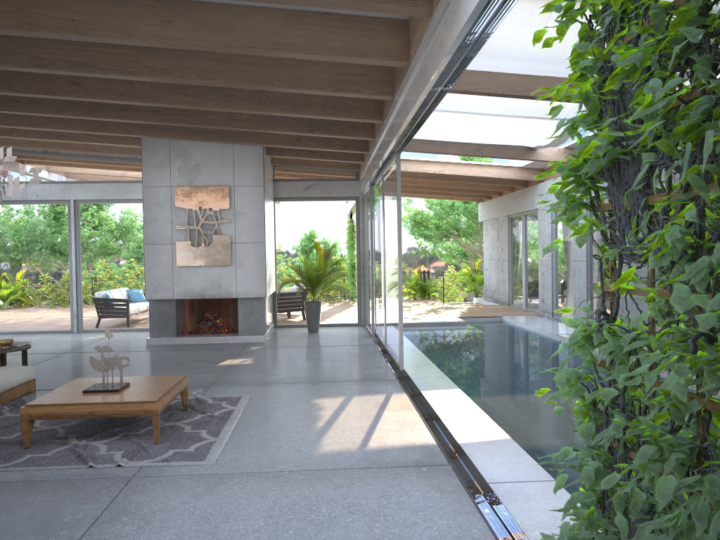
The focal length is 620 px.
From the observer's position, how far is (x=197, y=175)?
10.6 m

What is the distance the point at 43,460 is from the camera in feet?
14.8

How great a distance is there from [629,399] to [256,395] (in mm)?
5330

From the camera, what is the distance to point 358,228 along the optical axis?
12894 mm

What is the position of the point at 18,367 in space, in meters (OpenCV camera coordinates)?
(-3.73, 1.06, 6.82)

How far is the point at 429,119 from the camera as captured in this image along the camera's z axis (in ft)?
32.2

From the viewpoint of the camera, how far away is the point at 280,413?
5.79 meters

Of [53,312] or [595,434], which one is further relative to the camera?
[53,312]

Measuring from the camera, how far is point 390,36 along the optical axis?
545 centimetres

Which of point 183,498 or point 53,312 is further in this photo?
point 53,312

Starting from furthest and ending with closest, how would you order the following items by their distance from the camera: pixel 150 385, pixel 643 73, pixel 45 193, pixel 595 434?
pixel 45 193, pixel 150 385, pixel 595 434, pixel 643 73

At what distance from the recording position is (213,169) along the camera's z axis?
10.6 meters

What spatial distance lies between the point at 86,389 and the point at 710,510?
4972 mm

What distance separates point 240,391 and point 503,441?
3119 millimetres

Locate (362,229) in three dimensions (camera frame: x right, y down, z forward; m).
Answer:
(0.05, -0.83, 12.87)

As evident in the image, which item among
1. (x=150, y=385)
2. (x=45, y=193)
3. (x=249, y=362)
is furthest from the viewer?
(x=45, y=193)

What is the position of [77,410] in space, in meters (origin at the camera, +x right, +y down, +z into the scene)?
(-2.17, 1.09, 4.80)

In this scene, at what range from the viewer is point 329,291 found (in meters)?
12.9

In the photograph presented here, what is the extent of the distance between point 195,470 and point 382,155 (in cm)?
501

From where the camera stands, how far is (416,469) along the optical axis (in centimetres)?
423

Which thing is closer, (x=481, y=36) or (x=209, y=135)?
(x=481, y=36)

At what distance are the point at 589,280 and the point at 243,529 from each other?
398 inches

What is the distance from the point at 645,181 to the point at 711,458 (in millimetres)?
646
